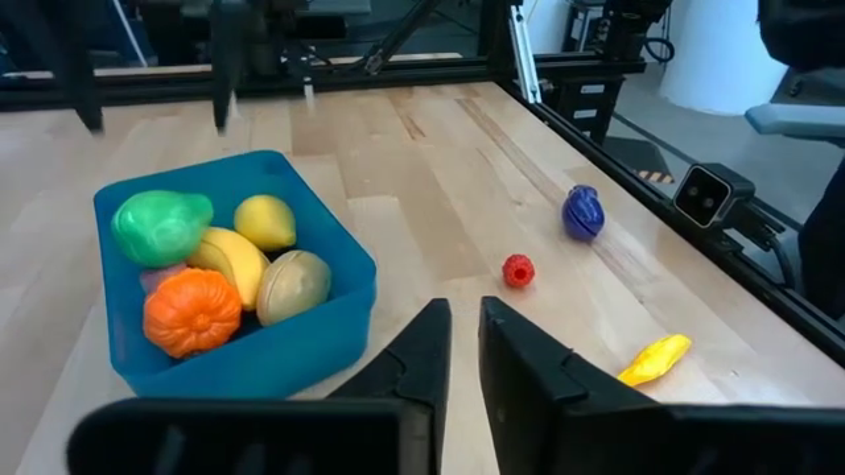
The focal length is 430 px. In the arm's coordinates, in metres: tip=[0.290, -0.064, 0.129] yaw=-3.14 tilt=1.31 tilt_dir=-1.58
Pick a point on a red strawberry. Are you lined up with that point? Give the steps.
Red strawberry: at (518, 269)
Where the gripper would land, going straight down: below the image
Offset right in the image ≈ 0.057 m
Offset up in the image ≈ 0.160 m
Image right, in the arm's axes = (cos(yaw), sin(yaw)) = (cos(-3.14), sin(-3.14)) = (-1.000, -0.002)
Image up, in the arm's axes = (-sin(yaw), cos(yaw)) = (0.002, -1.000)
Move = offset right × image right + offset up × image up = 0.057 × (-1.000, -0.002) + 0.160 × (0.002, -1.000) = (-0.057, -0.160) m
Goal = tip + move = (0.290, -0.064) + (-0.057, -0.160) = (0.233, -0.224) m
Distance to move = √((-0.057)² + (-0.160)²) = 0.170 m
Lined up (within 0.02 m)? 0.170 ≥ 0.02, so no
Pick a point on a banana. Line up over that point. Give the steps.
Banana: at (227, 255)
Where the gripper would land, going straight down: below the image
Offset right in the image ≈ -0.139 m
Offset up in the image ≈ 0.145 m
Image right, in the arm's axes = (cos(yaw), sin(yaw)) = (cos(-3.14), sin(-3.14)) = (-1.000, -0.002)
Image up, in the arm's axes = (-sin(yaw), cos(yaw)) = (0.002, -1.000)
Move = offset right × image right + offset up × image up = -0.139 × (-1.000, -0.002) + 0.145 × (0.002, -1.000) = (0.139, -0.145) m
Goal = tip + move = (0.290, -0.064) + (0.139, -0.145) = (0.429, -0.209) m
Distance to move = √(0.139² + (-0.145)²) = 0.201 m
Already lined up (within 0.02 m)? 0.201 ≥ 0.02, so no
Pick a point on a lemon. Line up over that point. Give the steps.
Lemon: at (266, 223)
Where the gripper would land, going straight down: below the image
Offset right in the image ≈ -0.123 m
Offset up in the image ≈ 0.177 m
Image right, in the arm's axes = (cos(yaw), sin(yaw)) = (cos(-3.14), sin(-3.14)) = (-1.000, -0.002)
Image up, in the arm's axes = (-sin(yaw), cos(yaw)) = (0.002, -1.000)
Move = offset right × image right + offset up × image up = -0.123 × (-1.000, -0.002) + 0.177 × (0.002, -1.000) = (0.123, -0.177) m
Goal = tip + move = (0.290, -0.064) + (0.123, -0.177) = (0.413, -0.241) m
Distance to move = √(0.123² + (-0.177)²) = 0.216 m
Already lined up (within 0.02 m)? 0.216 ≥ 0.02, so no
